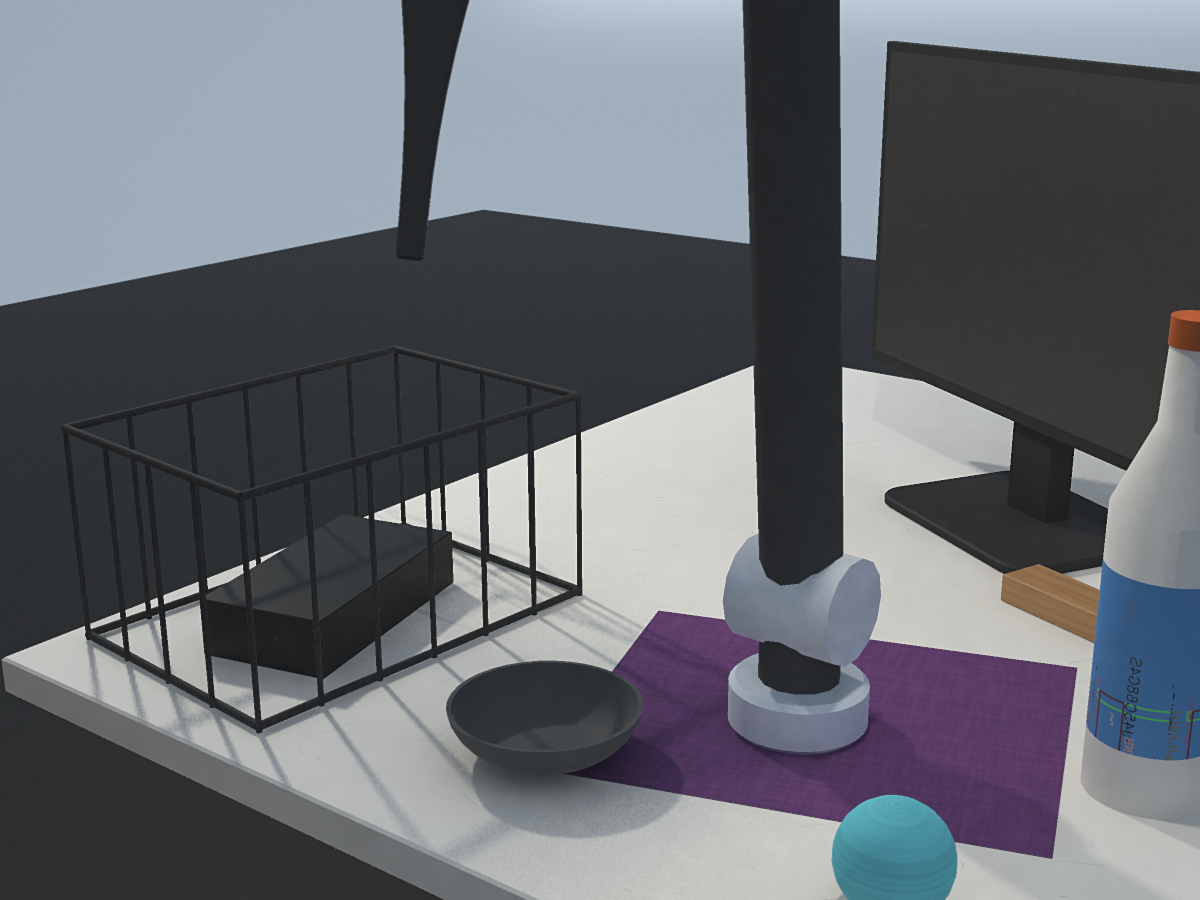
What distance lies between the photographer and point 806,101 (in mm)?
879

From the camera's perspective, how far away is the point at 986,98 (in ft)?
4.52

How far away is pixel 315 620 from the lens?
106.4cm

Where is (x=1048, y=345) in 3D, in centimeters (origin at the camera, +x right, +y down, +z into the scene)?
(38.4, -8.9, 134.0)

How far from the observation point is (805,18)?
33.92 inches

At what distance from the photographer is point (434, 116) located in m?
0.61

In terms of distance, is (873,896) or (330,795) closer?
(873,896)

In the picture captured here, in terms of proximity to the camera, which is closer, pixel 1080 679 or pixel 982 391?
pixel 1080 679

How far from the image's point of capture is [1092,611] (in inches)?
46.25

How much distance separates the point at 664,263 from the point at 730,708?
507.6 centimetres

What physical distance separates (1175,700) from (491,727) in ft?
1.41

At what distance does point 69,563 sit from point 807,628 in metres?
2.47

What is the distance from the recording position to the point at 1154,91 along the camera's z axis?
118.5 centimetres

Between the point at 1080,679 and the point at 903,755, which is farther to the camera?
the point at 1080,679

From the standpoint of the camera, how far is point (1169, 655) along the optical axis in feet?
2.98

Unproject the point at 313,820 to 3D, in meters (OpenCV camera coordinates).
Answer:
(-0.178, 0.230, 0.972)

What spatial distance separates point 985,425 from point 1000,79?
1.518ft
